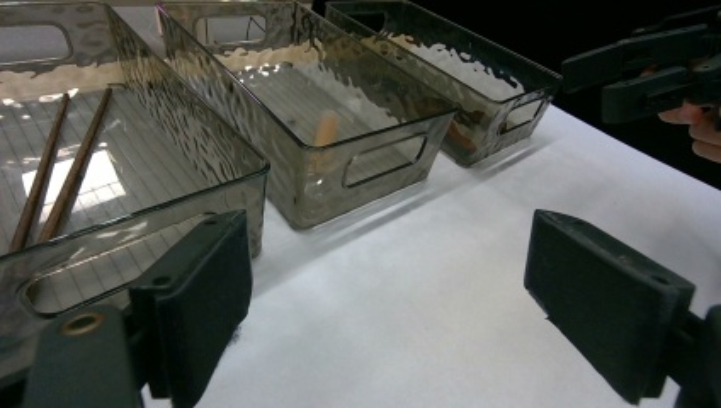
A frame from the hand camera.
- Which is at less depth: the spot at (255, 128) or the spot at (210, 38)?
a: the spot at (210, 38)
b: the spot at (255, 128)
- b: the spot at (255, 128)
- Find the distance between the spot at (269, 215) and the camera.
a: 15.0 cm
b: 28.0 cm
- b: 28.0 cm
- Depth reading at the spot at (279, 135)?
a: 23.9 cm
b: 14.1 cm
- a: 23.9 cm
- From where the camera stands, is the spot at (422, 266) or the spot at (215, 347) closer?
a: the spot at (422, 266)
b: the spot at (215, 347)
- b: the spot at (215, 347)
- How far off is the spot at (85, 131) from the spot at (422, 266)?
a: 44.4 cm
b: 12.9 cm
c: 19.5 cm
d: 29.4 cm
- d: 29.4 cm
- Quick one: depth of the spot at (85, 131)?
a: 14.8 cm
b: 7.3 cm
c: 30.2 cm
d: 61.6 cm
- c: 30.2 cm
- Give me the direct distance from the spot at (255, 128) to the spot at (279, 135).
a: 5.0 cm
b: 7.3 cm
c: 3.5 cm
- c: 3.5 cm
